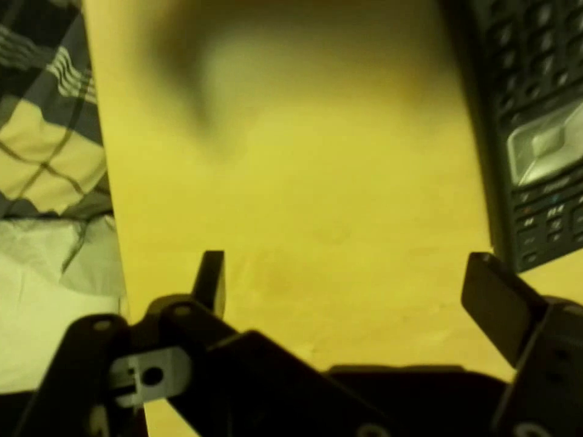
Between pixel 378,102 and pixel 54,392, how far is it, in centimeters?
17.3 centimeters

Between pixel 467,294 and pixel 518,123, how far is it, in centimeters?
8.1 centimeters

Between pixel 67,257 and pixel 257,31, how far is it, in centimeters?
61.1 centimeters

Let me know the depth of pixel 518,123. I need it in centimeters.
19.6 centimeters

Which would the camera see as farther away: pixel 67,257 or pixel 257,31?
pixel 67,257

